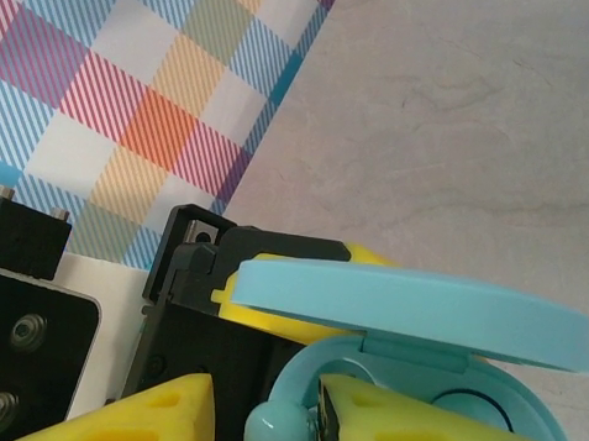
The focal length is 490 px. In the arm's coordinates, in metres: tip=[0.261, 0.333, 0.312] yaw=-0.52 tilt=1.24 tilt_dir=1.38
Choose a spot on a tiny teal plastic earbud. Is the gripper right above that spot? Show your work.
Tiny teal plastic earbud: at (282, 436)
Going straight down, the gripper lands at: (270, 401)
Gap right in the picture ≈ 0.002 m
Gap up in the picture ≈ -0.006 m
Picture right, in the arm's axes = (cos(yaw), sin(yaw)) = (cos(-0.52), sin(-0.52)) = (0.868, -0.497)
Picture up, in the arm's axes = (-sin(yaw), cos(yaw)) = (0.497, 0.868)
Move = gap right · picture right + gap up · picture up = 0.002 · (0.868, -0.497) + (-0.006) · (0.497, 0.868) = (-0.001, -0.006) m
Target = tip + move = (0.261, 0.333) + (-0.001, -0.006) = (0.260, 0.327) m
Distance to move = √((-0.001)² + (-0.006)²) = 0.006 m
Lined up (within 0.02 m)? 0.006 < 0.02, so yes
